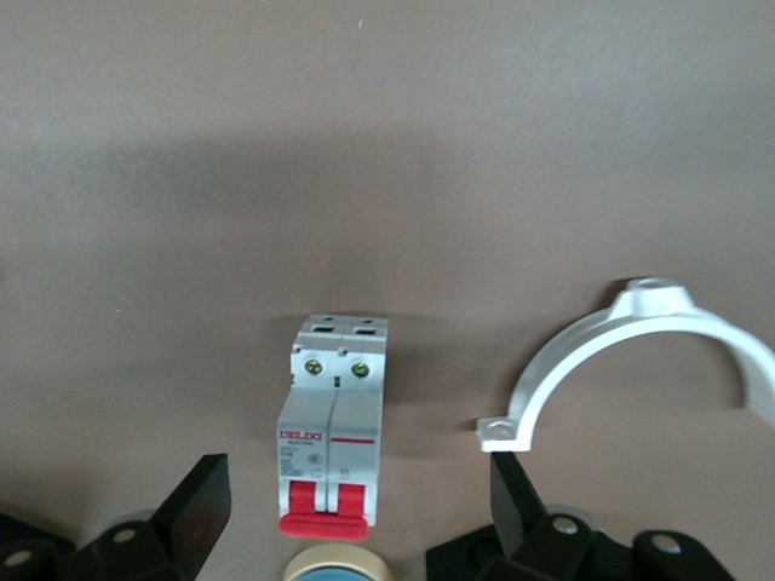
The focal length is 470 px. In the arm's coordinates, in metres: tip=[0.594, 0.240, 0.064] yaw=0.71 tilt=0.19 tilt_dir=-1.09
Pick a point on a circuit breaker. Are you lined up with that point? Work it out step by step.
Circuit breaker: at (333, 425)
Where the gripper would land: (359, 460)
Gap right in the image: about -0.009 m
Gap up in the image: about 0.013 m
Image right, in the arm's axes = (cos(yaw), sin(yaw)) = (cos(0.71), sin(0.71)) = (0.758, 0.652)
Image up, in the arm's axes = (-sin(yaw), cos(yaw)) = (-0.652, 0.758)
Move = gap right * image right + gap up * image up = -0.009 * (0.758, 0.652) + 0.013 * (-0.652, 0.758) = (-0.015, 0.004) m
New position = tip + move = (0.594, 0.240) + (-0.015, 0.004) = (0.579, 0.244) m
Length of the move = sqrt((-0.015)^2 + 0.004^2) = 0.016 m
Lined up (within 0.02 m)? 0.016 < 0.02, so yes
